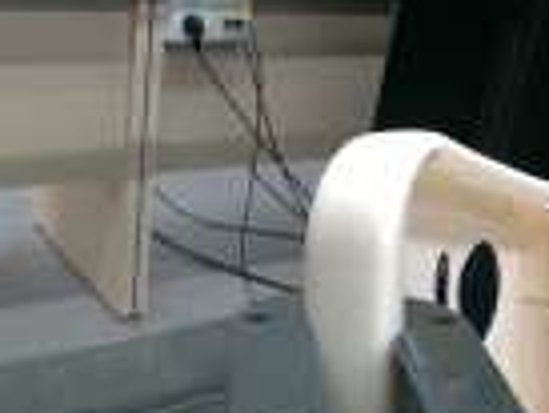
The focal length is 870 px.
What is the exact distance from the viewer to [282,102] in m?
1.799

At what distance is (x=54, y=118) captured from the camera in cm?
159.3

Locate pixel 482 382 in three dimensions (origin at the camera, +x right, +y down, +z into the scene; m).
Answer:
(0.021, 0.018, 0.086)

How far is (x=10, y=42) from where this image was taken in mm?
1497

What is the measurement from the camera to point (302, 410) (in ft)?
0.270

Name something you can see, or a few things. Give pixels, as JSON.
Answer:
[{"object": "case", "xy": [434, 258]}]

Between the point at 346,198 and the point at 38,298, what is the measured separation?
1880 mm

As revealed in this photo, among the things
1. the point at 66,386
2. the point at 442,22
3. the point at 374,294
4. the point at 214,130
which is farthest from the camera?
the point at 214,130

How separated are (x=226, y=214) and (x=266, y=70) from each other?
2.071ft

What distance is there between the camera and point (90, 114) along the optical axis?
1.623 meters

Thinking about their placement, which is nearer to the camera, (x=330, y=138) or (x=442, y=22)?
(x=442, y=22)

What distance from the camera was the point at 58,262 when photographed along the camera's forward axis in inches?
81.36

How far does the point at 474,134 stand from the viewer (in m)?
1.537

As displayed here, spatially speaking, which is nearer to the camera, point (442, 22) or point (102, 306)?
point (442, 22)

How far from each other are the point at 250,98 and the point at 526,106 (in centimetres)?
54.2

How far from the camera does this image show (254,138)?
178.5 cm

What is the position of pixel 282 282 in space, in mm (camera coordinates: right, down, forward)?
(19, 183, 2050)

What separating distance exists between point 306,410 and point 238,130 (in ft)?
5.614
